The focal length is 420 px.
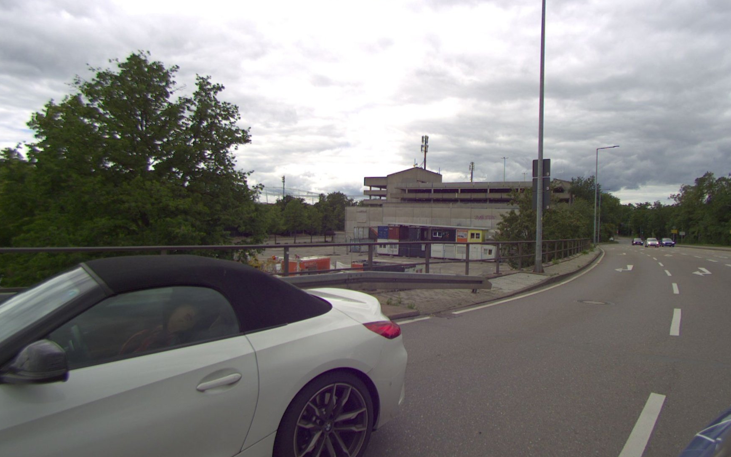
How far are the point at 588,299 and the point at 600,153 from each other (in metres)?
44.7

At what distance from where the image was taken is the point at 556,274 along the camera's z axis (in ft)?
44.9

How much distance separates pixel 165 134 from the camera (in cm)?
2103

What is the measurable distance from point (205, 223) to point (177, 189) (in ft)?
6.87

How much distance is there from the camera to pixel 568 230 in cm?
3332

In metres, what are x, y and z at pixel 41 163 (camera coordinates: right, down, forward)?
(-11.76, -2.27, 15.43)

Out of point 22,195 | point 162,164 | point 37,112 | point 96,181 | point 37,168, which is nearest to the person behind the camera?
point 96,181

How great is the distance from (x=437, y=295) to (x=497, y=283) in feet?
10.3

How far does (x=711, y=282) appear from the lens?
1302cm

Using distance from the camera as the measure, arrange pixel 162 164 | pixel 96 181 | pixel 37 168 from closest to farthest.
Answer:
pixel 96 181 → pixel 37 168 → pixel 162 164

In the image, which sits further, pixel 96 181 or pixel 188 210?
pixel 188 210

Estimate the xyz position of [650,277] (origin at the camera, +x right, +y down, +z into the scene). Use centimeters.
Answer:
(1003, 167, 1451)

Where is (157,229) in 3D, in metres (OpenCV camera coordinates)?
(-7.13, 0.03, 14.49)

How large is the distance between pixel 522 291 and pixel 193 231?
1148 cm

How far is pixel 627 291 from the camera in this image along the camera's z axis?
11.1 meters

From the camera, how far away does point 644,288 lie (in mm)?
11569

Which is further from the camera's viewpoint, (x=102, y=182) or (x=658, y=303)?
(x=102, y=182)

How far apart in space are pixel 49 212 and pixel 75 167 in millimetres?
2397

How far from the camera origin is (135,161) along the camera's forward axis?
15.4 meters

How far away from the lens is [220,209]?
17.7 meters

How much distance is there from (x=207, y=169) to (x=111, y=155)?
5475 millimetres

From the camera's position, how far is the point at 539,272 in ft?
45.9

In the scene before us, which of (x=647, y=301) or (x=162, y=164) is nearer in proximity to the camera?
(x=647, y=301)
